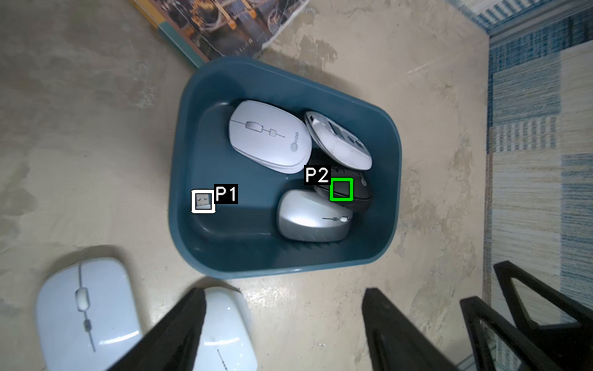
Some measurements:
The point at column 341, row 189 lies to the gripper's right.
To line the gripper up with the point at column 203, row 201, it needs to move 83 millimeters to the left.
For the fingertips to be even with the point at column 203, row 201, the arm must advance 112 millimeters.
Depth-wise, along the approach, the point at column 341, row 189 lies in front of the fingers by 143 millimeters.
